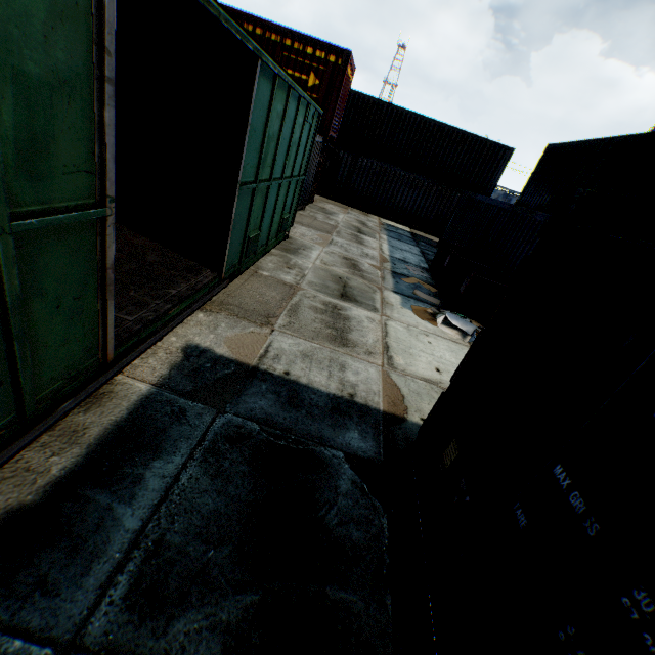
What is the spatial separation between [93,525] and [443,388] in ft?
15.5

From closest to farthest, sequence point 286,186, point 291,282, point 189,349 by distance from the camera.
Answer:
1. point 189,349
2. point 291,282
3. point 286,186

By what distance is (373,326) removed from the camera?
21.6ft

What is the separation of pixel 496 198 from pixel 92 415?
66.7 m

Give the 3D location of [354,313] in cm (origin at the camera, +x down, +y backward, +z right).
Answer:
(-29, -685, 57)

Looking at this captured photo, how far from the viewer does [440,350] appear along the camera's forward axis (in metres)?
6.61

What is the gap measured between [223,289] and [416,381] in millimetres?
3747

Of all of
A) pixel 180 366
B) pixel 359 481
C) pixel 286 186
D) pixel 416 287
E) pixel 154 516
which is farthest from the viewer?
pixel 416 287

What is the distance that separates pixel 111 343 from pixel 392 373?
385 centimetres

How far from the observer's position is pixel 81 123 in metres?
2.08

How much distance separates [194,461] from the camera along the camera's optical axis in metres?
2.97

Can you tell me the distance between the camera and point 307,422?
150 inches

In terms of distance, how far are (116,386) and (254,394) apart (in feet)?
4.70

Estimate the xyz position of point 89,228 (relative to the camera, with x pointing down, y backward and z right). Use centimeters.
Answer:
(-73, -243, -177)

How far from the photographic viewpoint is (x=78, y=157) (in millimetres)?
2141

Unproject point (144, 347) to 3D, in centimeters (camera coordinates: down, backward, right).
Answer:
(22, -359, -200)

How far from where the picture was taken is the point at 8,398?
225 cm

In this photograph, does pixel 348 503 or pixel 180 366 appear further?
pixel 180 366

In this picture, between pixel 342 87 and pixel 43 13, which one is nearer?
pixel 43 13

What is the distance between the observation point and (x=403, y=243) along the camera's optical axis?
15.7 m

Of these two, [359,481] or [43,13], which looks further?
[359,481]

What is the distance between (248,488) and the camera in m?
2.90

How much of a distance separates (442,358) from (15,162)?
20.3 ft
